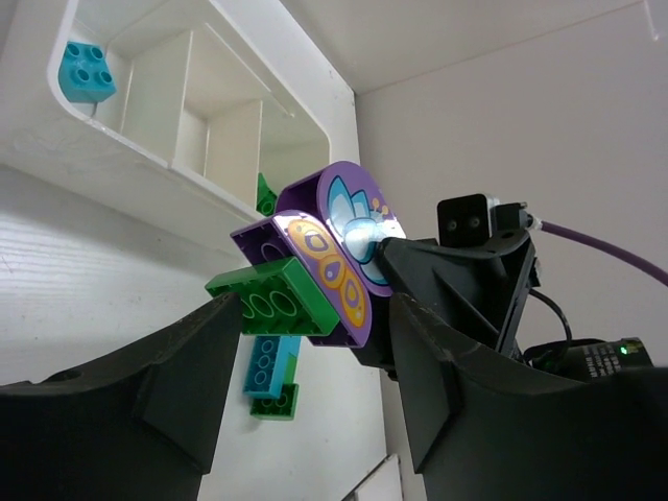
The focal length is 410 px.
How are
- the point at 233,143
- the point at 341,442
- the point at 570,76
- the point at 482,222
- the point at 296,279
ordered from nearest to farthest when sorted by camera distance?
1. the point at 296,279
2. the point at 482,222
3. the point at 233,143
4. the point at 341,442
5. the point at 570,76

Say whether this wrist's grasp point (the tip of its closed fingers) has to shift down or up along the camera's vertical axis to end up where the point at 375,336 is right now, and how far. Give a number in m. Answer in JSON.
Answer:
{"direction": "down", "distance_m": 0.028}

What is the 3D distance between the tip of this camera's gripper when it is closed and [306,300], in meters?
0.005

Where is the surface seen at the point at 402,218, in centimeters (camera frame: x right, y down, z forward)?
(13.0, -7.4, 80.0)

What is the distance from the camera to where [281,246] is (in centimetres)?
15.4

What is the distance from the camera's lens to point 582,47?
2.291ft

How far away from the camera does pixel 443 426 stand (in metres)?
0.081

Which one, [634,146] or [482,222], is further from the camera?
[634,146]

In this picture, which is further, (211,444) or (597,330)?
(597,330)

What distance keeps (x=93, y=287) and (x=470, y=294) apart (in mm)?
240

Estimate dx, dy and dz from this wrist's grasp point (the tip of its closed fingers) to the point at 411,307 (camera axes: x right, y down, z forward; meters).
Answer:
(0.029, -0.001, -0.026)

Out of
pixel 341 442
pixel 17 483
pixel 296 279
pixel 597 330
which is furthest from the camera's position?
pixel 597 330

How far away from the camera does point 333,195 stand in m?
0.163

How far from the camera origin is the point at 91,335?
0.870 ft

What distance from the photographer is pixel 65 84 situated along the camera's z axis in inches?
9.96

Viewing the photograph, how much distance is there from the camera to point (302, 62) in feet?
2.045

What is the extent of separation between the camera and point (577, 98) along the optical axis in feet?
2.268

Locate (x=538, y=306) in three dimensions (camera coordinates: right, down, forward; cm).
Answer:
(33.6, 8.3, 67.4)

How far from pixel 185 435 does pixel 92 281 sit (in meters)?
0.224

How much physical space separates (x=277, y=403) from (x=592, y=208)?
1.930ft

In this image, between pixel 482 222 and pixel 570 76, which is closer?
pixel 482 222

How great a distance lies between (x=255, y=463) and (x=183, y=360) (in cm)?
35.4

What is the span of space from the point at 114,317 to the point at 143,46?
204 mm

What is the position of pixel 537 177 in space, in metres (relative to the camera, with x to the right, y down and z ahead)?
(0.348, -0.136, 0.703)

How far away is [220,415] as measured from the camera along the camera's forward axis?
12.0 centimetres

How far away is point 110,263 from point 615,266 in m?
0.694

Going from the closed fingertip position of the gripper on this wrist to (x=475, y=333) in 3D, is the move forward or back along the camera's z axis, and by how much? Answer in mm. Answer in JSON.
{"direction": "forward", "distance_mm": 57}
